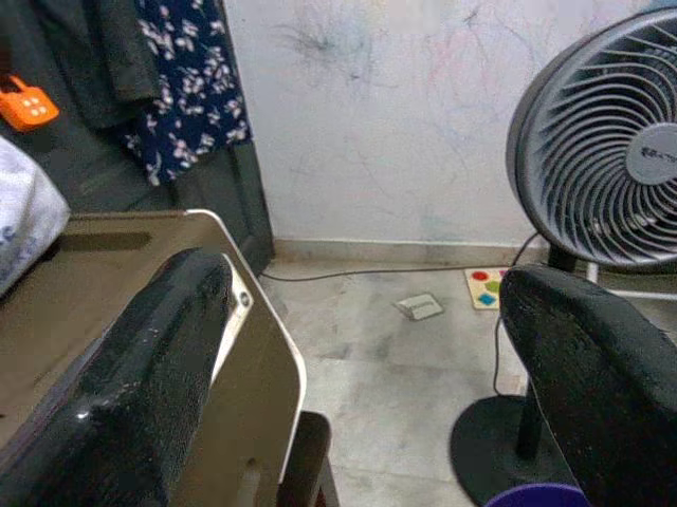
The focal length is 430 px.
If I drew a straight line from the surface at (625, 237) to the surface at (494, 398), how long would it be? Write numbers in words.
Fifty-seven centimetres.
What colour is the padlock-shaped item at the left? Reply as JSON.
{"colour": "orange"}
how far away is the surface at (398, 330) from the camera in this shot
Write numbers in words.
One hundred eighteen centimetres.
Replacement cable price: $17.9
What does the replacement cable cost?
$17.9
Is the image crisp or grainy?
Somewhat grainy and soft.
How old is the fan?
I can't tell the fan's age from a photo.
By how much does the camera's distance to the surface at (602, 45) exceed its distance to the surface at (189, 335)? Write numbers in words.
Thirty-three centimetres.
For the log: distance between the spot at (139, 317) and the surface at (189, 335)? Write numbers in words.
One centimetre.
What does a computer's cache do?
It keeps frequently used data close at hand so it can be accessed faster.
